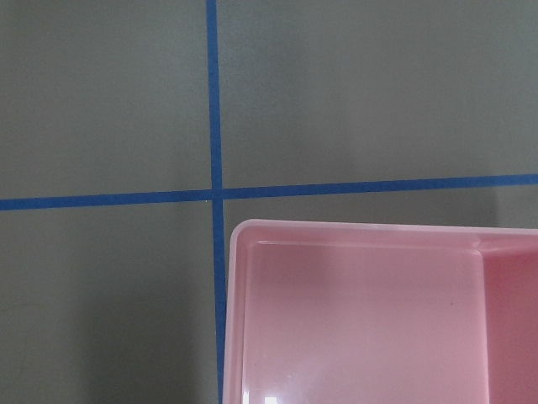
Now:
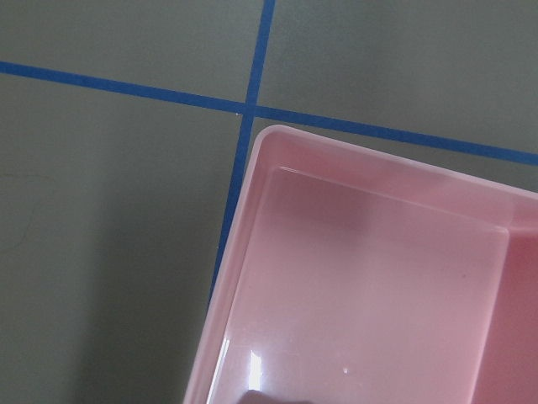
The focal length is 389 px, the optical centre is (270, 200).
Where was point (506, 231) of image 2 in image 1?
[478, 252]
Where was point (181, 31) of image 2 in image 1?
[137, 136]
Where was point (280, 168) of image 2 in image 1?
[258, 243]
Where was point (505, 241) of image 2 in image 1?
[480, 262]
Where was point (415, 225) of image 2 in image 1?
[395, 266]
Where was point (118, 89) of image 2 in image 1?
[87, 203]
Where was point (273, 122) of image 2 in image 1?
[242, 201]
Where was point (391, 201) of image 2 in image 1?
[368, 249]
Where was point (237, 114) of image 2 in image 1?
[206, 201]
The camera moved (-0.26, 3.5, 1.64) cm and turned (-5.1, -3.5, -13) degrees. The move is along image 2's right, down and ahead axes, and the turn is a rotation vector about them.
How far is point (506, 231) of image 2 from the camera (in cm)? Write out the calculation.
In image 1: (478, 252)
Lens distortion: small
With the camera's turn undone = (478, 252) rotated by (5.1, 3.5, 13) degrees = (493, 267)
Shift in y = 267 - 231 = 36 px
Pixels from centre = 267 - 200 = 67 px
Depth = (focal length * move down - pixels from centre * move ahead) / shift = (389 * 3.5 - 67 * 1.64) / 36 = (1361.5 - 109.88) / 36 = 1251.62 / 36 = 34.8 cm
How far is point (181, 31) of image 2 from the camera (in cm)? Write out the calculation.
In image 1: (137, 136)
Lens distortion: small
With the camera's turn undone = (137, 136) rotated by (5.1, 3.5, 13) degrees = (182, 76)
Shift in y = 76 - 31 = 45 px
Pixels from centre = 76 - 200 = -124 px
Depth = (focal length * move down - pixels from centre * move ahead) / shift = (389 * 3.5 - (-124) * 1.64) / 45 = (1361.5 - (-203.36)) / 45 = 1564.86 / 45 = 34.8 cm
